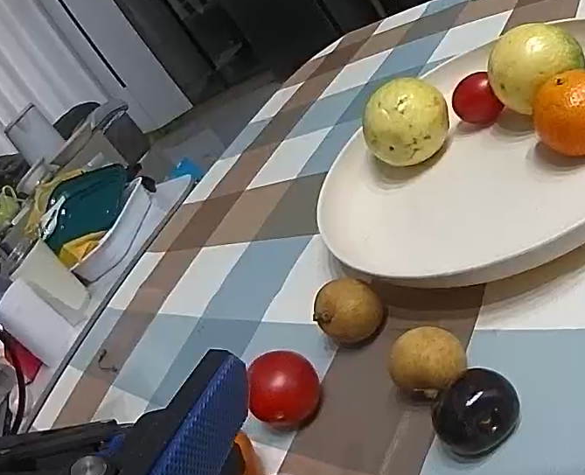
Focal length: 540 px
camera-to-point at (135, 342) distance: 15.1 inches
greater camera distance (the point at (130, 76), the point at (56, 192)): the point at (130, 76)
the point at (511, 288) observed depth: 7.7 inches
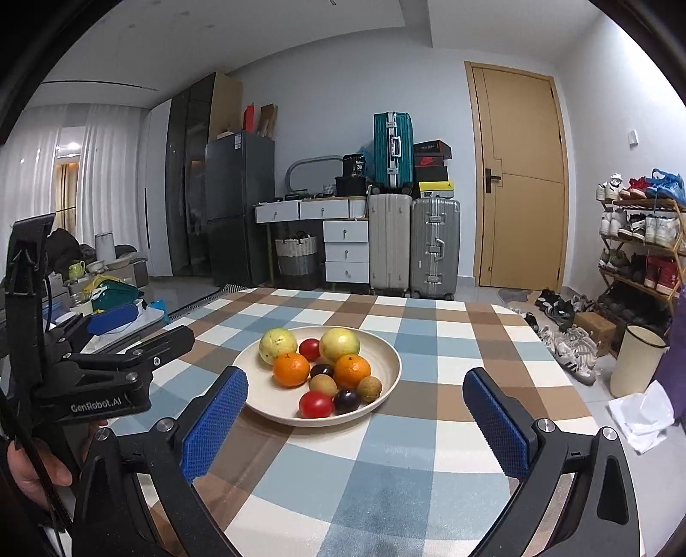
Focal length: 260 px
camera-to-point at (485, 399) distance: 3.3 inches
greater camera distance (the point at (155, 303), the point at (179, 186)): the point at (179, 186)
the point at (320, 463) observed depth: 7.3 inches
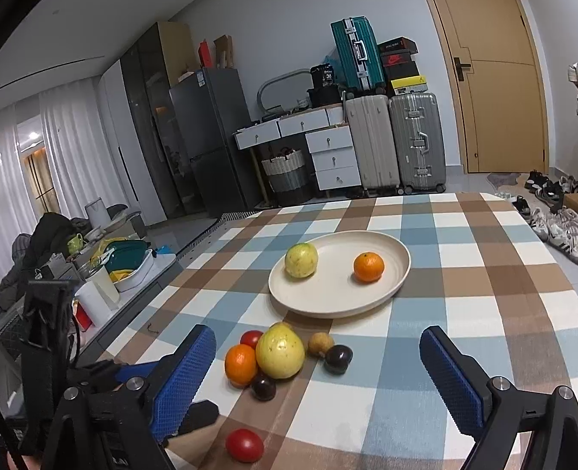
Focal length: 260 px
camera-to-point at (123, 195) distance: 126.9 inches
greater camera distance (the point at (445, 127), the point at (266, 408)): the point at (445, 127)
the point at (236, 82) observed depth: 90.2 inches
